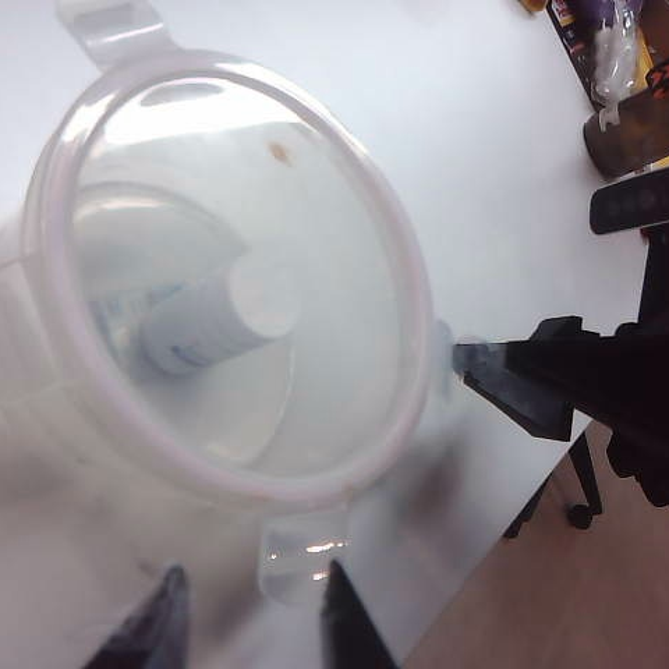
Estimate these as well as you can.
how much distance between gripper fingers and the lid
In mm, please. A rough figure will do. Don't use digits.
one hundred thirty-five millimetres
